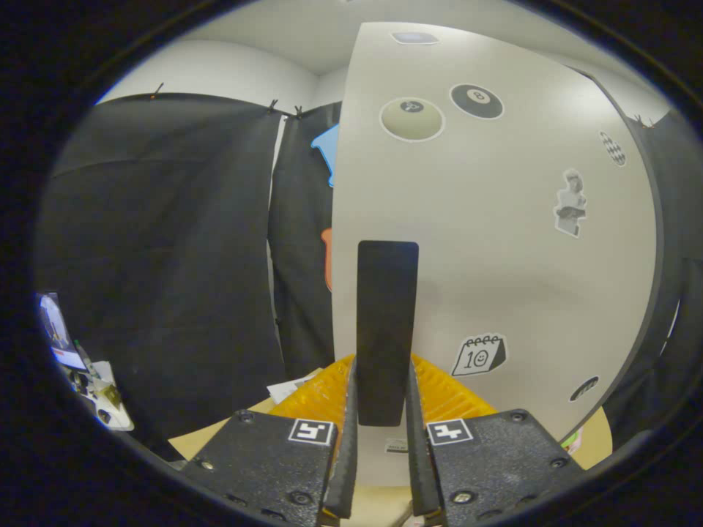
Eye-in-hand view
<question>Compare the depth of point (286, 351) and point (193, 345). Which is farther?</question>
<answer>Point (286, 351).</answer>
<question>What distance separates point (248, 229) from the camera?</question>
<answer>~44.2 inches.</answer>
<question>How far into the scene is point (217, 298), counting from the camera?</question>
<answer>~38.6 inches.</answer>
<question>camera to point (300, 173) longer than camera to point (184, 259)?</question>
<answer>Yep.</answer>
